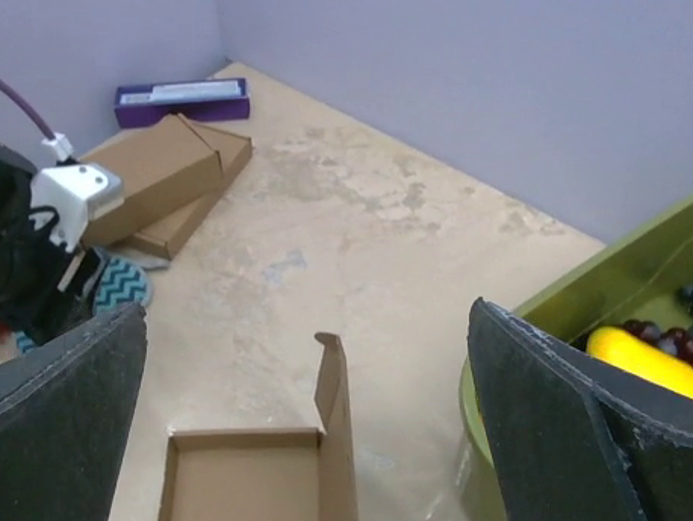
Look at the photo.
Input: From the camera, how far is point [677, 415]? In millimeters, please.
Output: 81mm.
Input: camera to point [628, 455] distance pls
In millimeters, please.
Output: 78mm.
Input: Is point [244, 71] or point [233, 402] the nearer one?
Output: Point [233, 402].
Input: Depth to point [677, 82], please. In millimeters, please.
Output: 550mm.
Input: Which is nearer in depth, point [671, 127] or point [9, 446]?
Output: Point [9, 446].
Input: how far is point [677, 415] from point [628, 455] in real life
In millimeters, please.
Output: 9mm.
